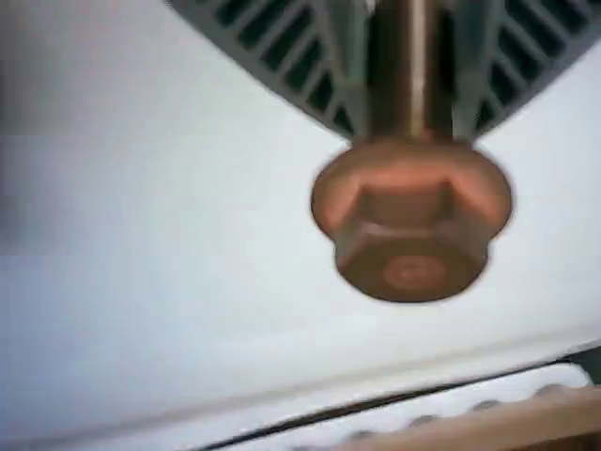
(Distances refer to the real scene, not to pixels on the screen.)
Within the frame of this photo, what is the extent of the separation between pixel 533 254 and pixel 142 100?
233 millimetres

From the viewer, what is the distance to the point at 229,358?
243 millimetres

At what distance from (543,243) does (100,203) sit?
248 millimetres

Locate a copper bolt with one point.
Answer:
[410,221]

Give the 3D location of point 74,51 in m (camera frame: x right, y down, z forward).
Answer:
(-0.117, -0.091, 0.221)

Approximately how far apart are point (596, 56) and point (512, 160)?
0.07 m

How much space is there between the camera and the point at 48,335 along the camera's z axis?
236mm

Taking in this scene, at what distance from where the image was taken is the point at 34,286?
0.23 meters

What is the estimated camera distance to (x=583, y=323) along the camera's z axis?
0.25 metres

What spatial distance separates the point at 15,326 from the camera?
9.24 inches

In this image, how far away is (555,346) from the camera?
0.25 m

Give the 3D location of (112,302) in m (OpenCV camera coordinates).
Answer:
(-0.104, 0.042, 0.235)

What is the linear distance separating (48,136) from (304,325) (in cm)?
17.3

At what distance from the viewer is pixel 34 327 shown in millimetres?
235

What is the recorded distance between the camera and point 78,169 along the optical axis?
22.9 centimetres
